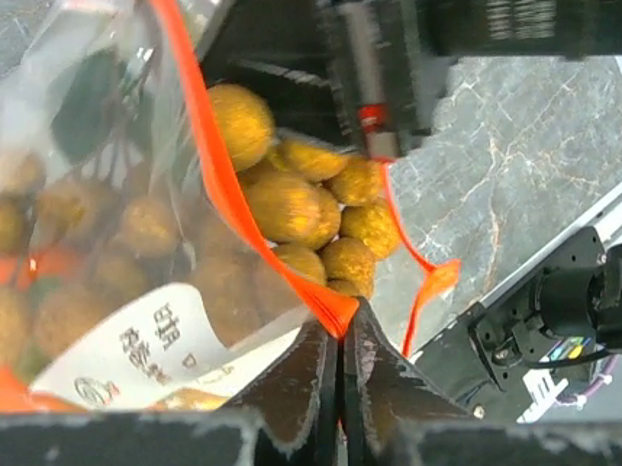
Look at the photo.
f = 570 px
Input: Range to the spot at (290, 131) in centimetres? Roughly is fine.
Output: 19 centimeters.
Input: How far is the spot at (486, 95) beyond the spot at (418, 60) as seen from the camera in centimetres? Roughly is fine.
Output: 38 centimeters.
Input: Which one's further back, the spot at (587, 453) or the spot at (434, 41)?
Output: The spot at (434, 41).
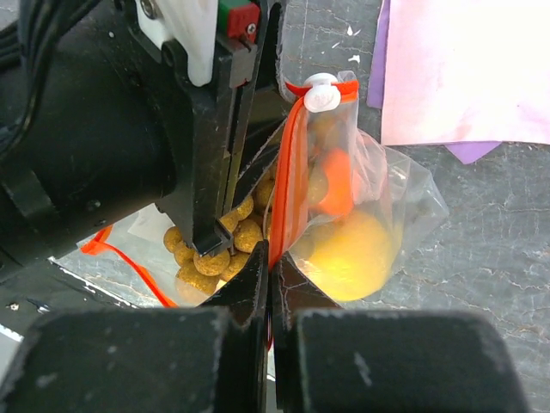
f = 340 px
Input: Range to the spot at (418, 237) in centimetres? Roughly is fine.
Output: 34 centimeters.
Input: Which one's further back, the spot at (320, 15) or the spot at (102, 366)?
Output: The spot at (320, 15).
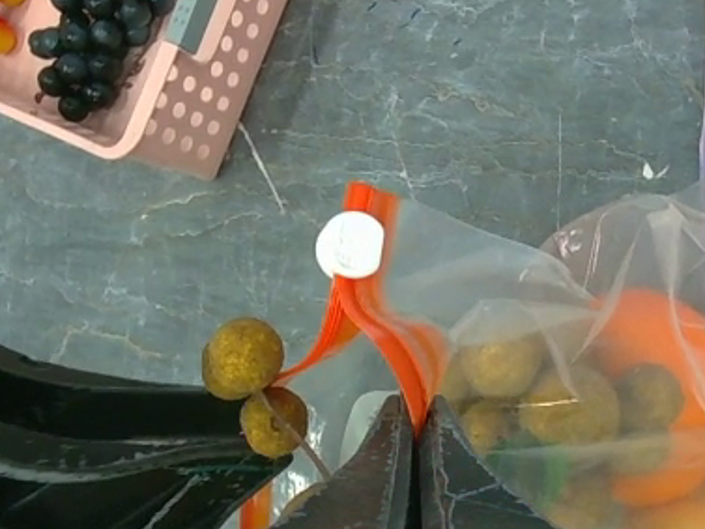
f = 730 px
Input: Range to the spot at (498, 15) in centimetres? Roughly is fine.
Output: 39 centimeters.
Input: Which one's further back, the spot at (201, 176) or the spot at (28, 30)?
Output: The spot at (28, 30).
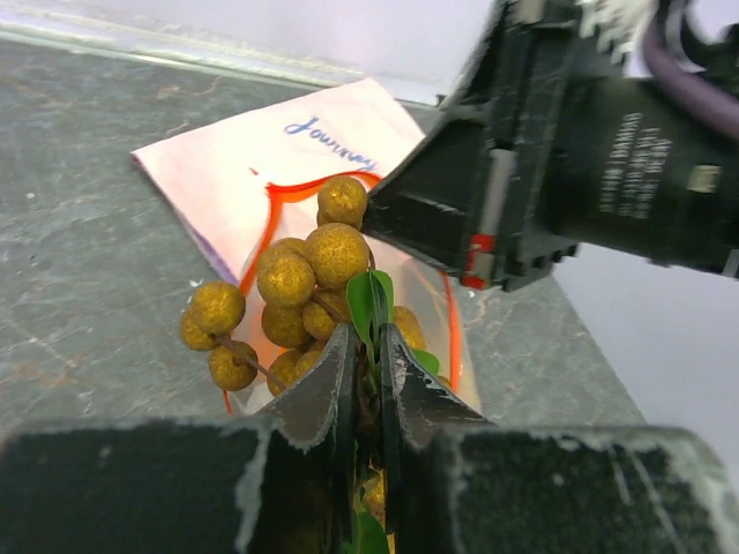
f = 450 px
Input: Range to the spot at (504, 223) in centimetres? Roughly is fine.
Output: 15 centimeters.
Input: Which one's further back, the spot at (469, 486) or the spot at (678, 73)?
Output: The spot at (678, 73).
